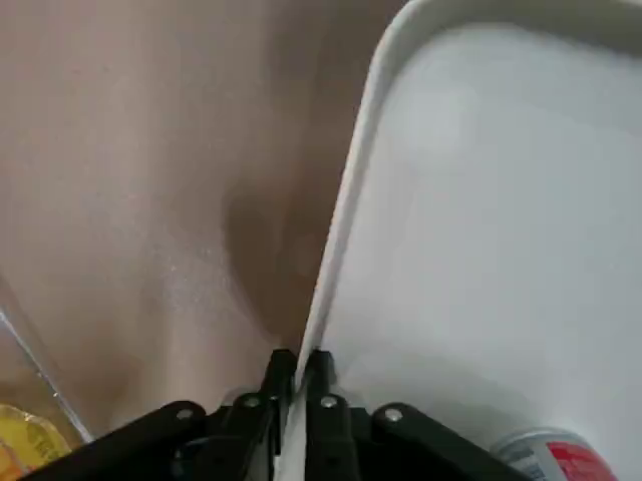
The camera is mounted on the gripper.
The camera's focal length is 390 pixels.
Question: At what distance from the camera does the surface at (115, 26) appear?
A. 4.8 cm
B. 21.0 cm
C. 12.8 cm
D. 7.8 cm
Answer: C. 12.8 cm

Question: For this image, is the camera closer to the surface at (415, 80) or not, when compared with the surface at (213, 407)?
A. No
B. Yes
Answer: B. Yes

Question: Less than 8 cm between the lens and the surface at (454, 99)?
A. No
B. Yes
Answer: A. No

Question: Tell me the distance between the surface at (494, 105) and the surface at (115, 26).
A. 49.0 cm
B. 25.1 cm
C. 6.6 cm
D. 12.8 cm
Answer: D. 12.8 cm

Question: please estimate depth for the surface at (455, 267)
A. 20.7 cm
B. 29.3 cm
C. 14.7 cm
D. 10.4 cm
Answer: C. 14.7 cm

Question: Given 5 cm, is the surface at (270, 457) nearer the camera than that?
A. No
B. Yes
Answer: A. No

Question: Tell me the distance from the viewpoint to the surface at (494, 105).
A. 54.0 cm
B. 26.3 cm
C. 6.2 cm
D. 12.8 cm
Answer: D. 12.8 cm

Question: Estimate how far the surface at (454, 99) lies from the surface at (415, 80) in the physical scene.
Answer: 1.5 cm

